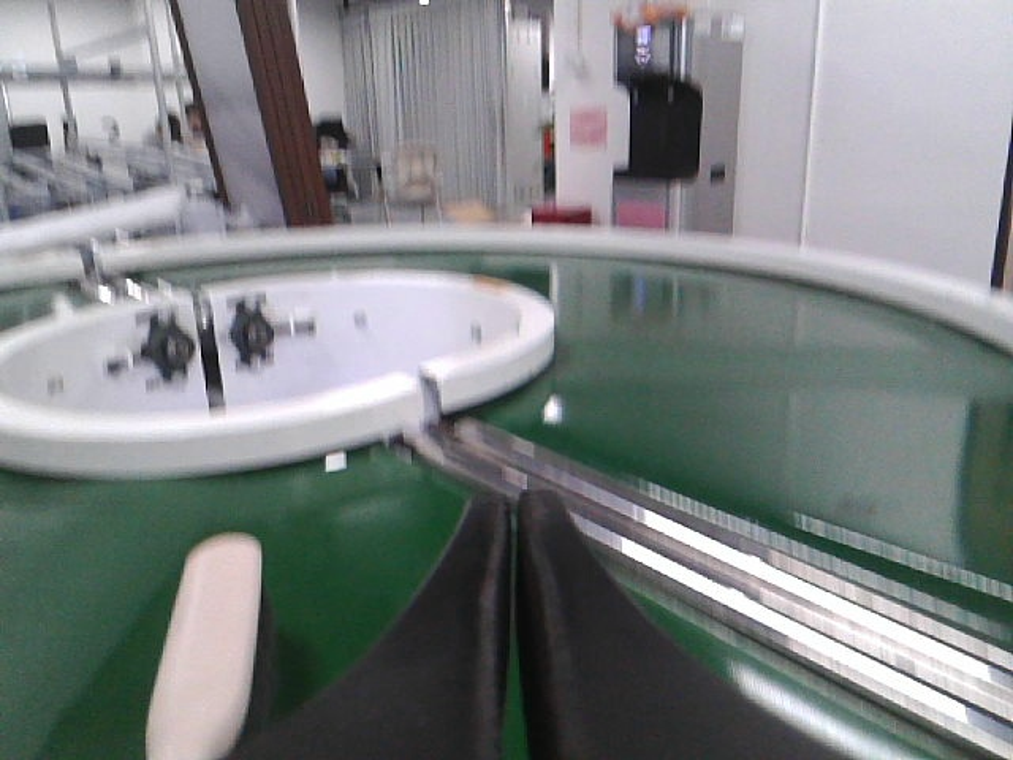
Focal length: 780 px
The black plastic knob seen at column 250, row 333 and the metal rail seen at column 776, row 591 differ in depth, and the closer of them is the metal rail.
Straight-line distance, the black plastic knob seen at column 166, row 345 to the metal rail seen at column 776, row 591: 851 millimetres.
